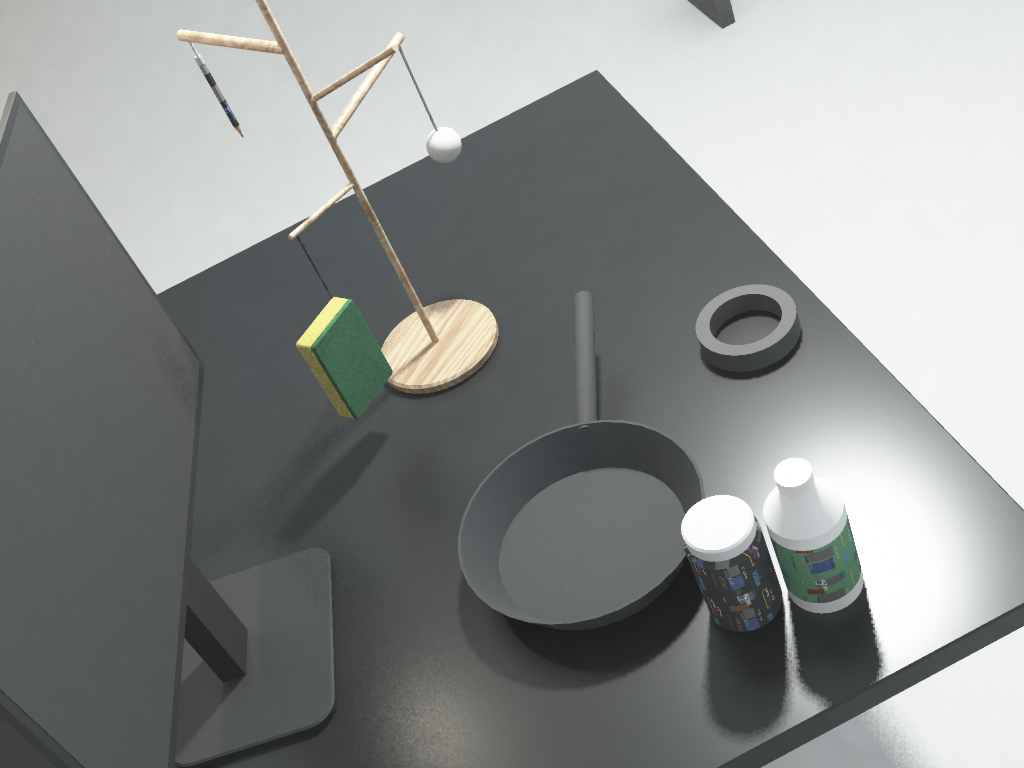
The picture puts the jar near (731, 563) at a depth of 3.6 ft.
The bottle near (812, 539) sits 3.5 ft from the camera.
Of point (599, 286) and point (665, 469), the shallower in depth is point (665, 469).
